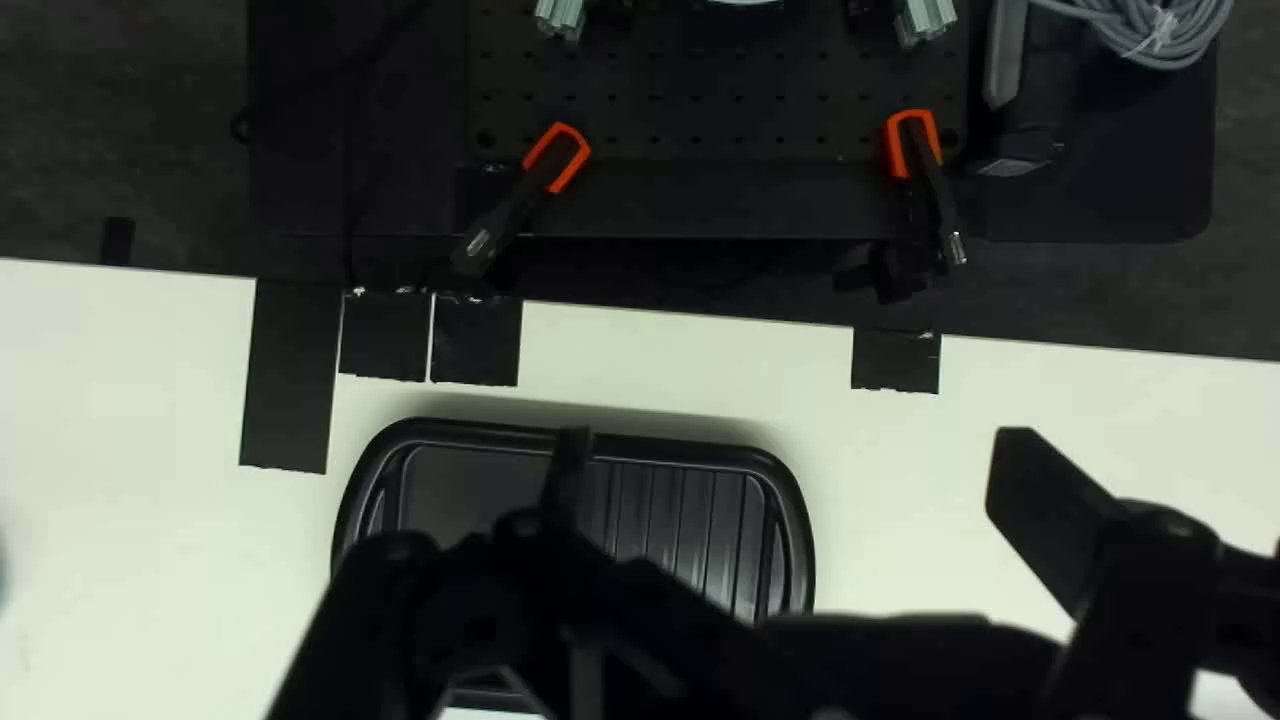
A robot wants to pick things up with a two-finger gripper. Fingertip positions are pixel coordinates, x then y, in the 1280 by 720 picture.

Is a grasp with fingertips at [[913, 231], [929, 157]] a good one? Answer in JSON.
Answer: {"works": false, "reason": "too_narrow"}

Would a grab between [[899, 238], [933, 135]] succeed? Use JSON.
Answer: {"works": false, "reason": "finger_hits_object"}

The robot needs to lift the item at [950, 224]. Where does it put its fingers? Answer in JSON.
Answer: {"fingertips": [[884, 202], [958, 187]]}

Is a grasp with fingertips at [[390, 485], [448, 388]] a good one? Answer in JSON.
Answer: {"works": false, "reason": "finger_hits_object"}

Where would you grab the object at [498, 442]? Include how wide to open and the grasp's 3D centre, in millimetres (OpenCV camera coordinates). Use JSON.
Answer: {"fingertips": [[407, 396], [437, 470]], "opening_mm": 45, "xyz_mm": [-125, 40, 414]}

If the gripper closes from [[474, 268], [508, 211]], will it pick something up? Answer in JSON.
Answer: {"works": false, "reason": "too_narrow"}

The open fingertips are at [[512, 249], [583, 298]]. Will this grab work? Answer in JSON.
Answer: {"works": false, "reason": "finger_hits_object"}

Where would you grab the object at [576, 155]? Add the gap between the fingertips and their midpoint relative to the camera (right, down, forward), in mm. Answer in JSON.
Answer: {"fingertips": [[496, 184], [548, 226]], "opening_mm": 37, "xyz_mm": [-68, -88, 409]}

